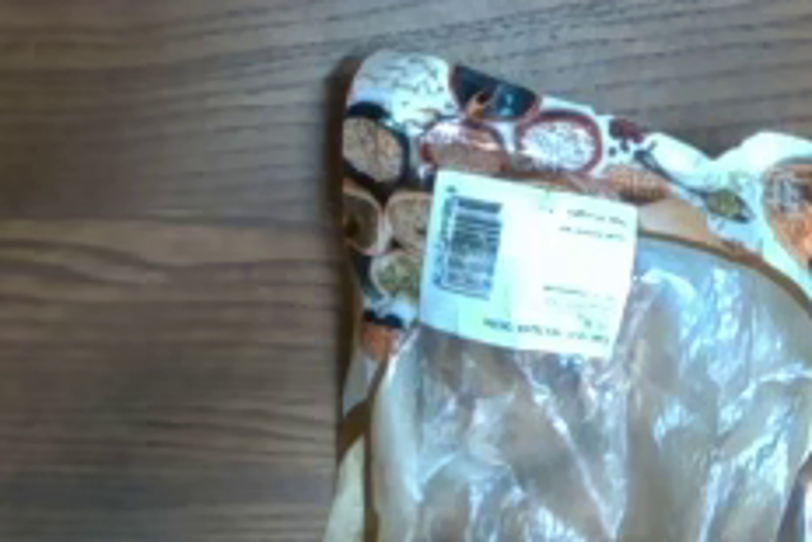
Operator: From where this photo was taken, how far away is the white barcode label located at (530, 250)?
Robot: 27.0 centimetres
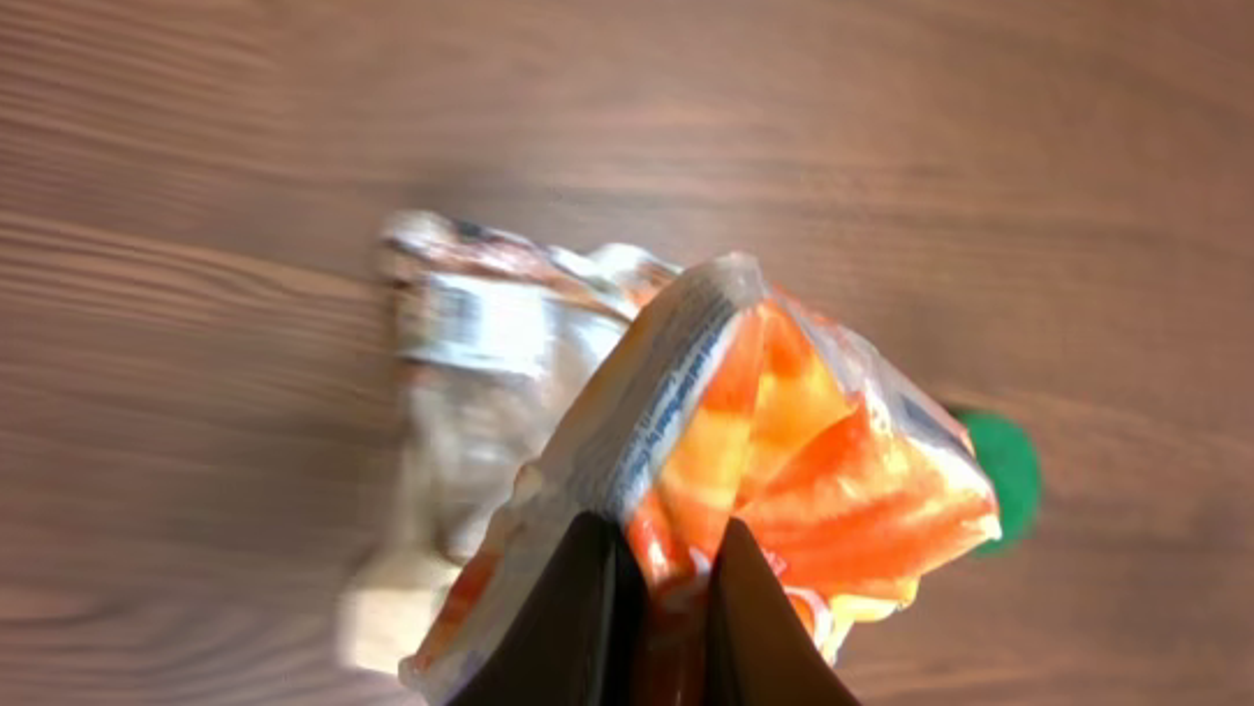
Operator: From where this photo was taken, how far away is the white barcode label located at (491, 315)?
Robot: 33.0 centimetres
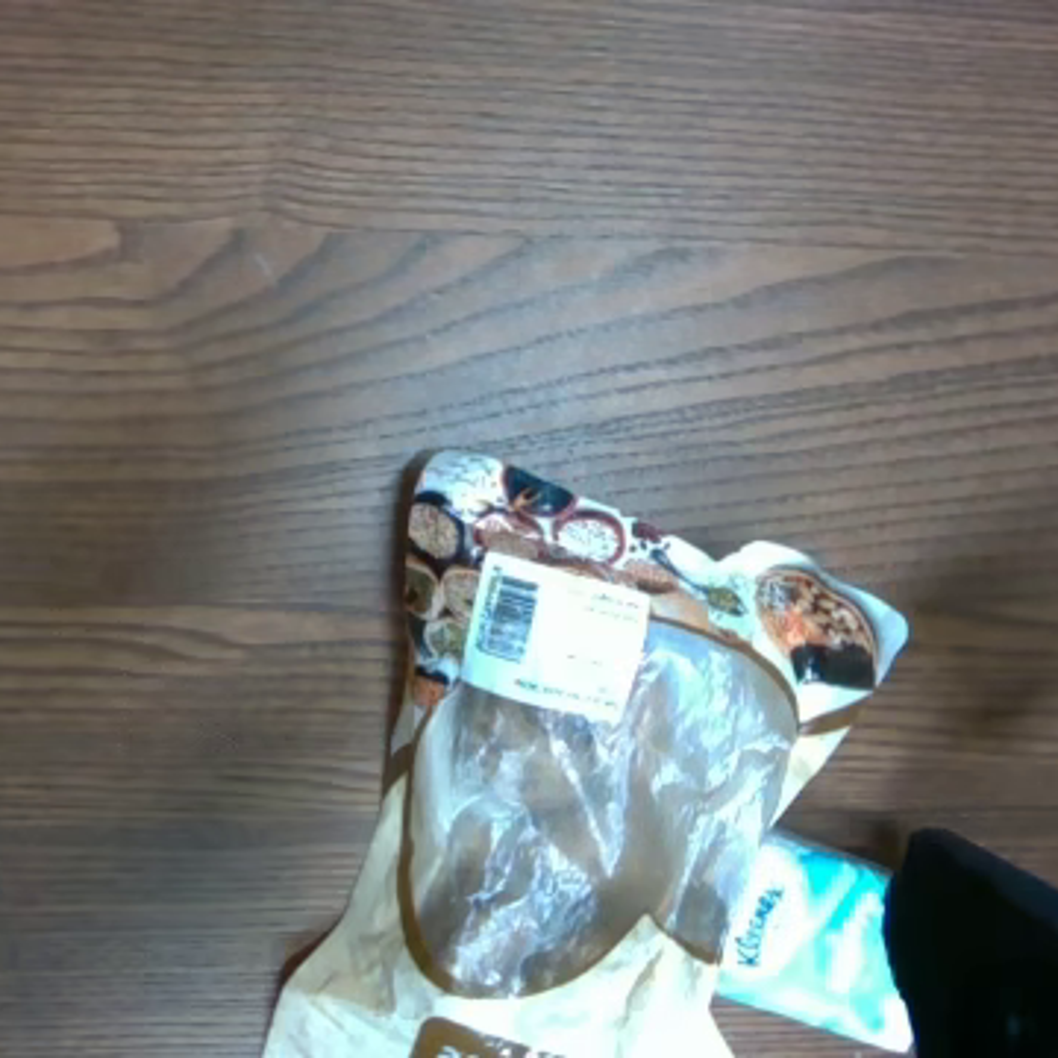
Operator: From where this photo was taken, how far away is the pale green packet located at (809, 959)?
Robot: 30.4 centimetres
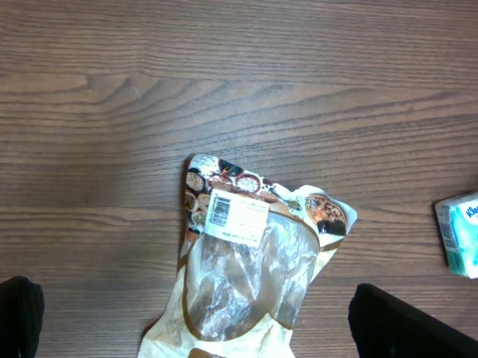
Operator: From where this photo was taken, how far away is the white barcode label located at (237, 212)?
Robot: 27.1 centimetres
